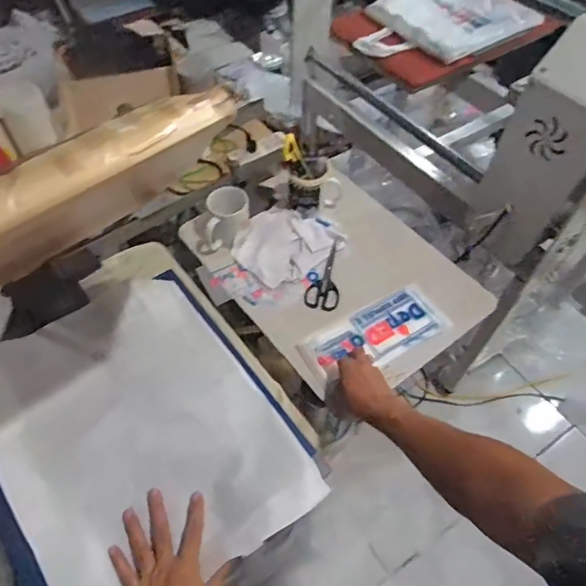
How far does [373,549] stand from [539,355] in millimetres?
778

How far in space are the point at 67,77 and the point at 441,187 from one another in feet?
3.161

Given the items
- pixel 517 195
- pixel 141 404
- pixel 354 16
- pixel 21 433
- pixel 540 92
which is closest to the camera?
pixel 21 433

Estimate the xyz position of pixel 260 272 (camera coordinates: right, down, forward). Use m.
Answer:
(-0.065, -0.041, 0.950)

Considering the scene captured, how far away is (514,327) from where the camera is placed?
4.834 feet

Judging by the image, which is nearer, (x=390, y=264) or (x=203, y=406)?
(x=203, y=406)

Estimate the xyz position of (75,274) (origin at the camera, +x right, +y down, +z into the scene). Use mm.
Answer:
(-411, -34, 878)

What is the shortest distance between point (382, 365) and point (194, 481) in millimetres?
386

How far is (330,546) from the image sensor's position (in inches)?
52.43

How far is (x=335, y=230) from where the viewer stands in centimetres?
101.5

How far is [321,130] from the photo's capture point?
1.563 meters

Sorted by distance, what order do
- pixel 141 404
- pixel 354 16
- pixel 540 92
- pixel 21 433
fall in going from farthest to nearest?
pixel 354 16, pixel 540 92, pixel 141 404, pixel 21 433

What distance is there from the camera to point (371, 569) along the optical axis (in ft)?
4.302

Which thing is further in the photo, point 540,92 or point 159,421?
point 540,92

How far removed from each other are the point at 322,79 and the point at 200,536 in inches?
48.40

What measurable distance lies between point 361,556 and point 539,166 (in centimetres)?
108.5

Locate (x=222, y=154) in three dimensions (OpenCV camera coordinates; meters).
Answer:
(-0.173, -0.336, 1.171)

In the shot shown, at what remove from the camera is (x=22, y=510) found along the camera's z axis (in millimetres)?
562

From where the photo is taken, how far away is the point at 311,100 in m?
1.454

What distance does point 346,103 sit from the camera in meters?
1.358

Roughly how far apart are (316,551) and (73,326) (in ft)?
3.270

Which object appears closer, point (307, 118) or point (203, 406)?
point (203, 406)

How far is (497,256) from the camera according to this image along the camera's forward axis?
3.767 feet
